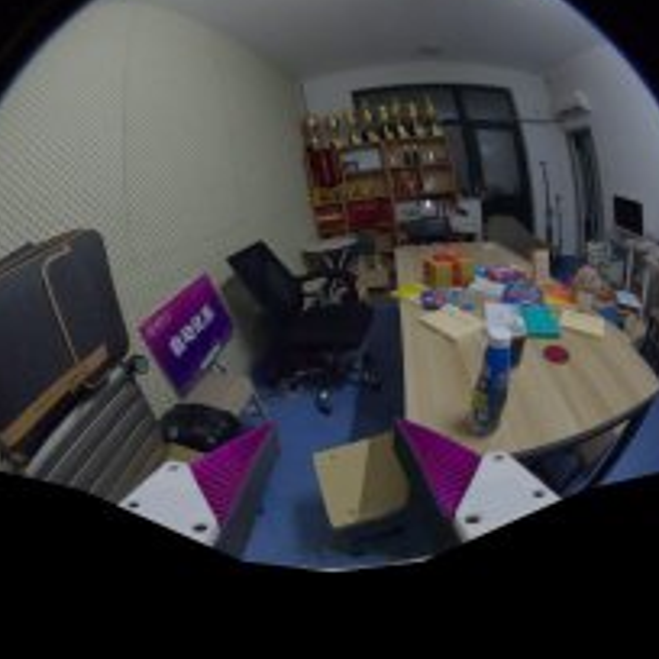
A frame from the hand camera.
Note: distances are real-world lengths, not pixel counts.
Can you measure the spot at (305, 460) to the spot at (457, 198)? 3.21 m
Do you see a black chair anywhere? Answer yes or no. yes
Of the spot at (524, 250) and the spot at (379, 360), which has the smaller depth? the spot at (379, 360)
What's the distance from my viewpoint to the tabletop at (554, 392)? 0.50 m
